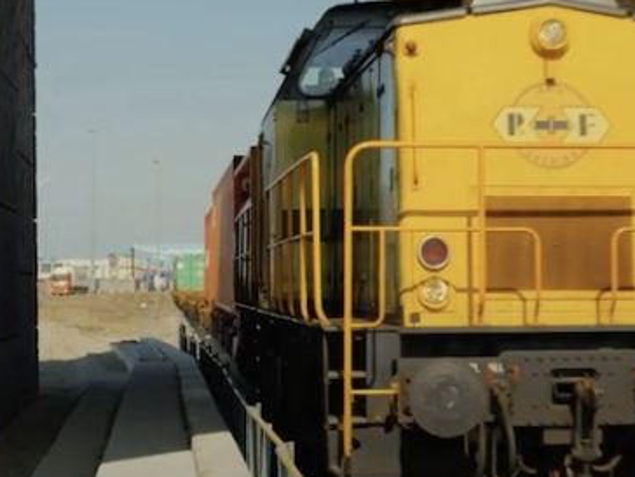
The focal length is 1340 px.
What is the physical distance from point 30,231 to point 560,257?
12.8 metres

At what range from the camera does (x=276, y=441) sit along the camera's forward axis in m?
7.64

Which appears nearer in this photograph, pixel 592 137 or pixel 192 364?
pixel 592 137

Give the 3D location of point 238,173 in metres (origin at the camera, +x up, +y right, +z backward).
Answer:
(0.81, -0.99, -16.77)

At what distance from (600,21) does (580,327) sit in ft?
7.02

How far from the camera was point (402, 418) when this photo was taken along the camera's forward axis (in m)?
7.61

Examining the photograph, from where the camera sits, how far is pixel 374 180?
9.27 m

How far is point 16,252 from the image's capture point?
57.4ft

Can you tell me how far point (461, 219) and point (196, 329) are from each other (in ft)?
80.3

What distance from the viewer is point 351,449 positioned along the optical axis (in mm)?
7697

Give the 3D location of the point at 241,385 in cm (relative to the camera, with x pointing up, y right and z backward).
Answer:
(-171, -89, -1588)

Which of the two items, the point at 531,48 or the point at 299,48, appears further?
the point at 299,48

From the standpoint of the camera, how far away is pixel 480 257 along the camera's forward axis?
819 centimetres

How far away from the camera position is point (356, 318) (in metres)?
9.31

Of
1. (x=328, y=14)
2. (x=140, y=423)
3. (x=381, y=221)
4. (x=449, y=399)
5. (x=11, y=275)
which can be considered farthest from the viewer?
(x=11, y=275)

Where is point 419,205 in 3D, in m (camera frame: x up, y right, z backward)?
(0.21, 0.64, -8.39)

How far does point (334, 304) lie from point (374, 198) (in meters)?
1.40

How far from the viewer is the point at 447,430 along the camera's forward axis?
7358 millimetres

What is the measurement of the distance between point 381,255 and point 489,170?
0.90 metres

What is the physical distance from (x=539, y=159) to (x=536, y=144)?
277 mm

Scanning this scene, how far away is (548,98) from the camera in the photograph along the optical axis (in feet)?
28.3

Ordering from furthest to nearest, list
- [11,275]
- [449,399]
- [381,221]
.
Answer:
[11,275] > [381,221] > [449,399]

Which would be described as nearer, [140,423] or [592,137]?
[592,137]
